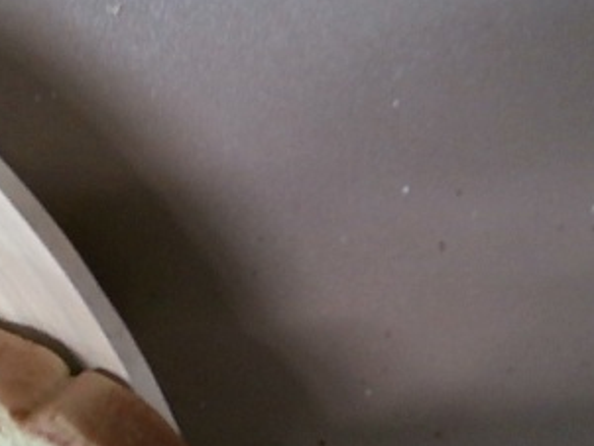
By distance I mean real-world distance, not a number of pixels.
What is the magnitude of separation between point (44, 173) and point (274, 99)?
0.060 meters

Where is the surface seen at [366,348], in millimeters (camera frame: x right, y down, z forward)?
(15, 28, 167)

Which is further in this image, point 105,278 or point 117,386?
point 105,278

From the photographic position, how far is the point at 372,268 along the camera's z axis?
0.162 metres

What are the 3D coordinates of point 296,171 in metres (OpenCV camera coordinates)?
(-0.001, -0.010, 0.161)

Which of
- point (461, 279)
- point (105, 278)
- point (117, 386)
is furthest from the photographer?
point (105, 278)

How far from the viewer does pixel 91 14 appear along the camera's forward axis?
164mm

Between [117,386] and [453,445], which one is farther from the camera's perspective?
[453,445]

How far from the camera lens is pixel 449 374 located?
164 millimetres

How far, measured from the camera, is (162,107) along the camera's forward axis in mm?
165

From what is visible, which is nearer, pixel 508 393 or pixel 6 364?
pixel 6 364

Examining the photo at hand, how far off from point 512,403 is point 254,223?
6.6 centimetres

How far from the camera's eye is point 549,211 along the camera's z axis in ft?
0.492

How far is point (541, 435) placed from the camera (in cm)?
16.2

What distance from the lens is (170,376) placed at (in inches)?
7.21

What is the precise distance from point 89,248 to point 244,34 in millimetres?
63

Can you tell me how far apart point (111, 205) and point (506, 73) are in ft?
0.290

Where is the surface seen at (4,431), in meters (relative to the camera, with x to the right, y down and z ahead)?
(-0.054, 0.038, 0.132)

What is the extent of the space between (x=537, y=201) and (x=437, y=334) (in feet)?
0.110

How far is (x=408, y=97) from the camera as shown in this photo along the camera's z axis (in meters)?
0.151

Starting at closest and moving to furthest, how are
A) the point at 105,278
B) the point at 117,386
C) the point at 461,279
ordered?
the point at 117,386
the point at 461,279
the point at 105,278

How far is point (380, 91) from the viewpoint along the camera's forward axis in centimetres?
15.3

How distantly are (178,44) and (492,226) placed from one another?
73mm
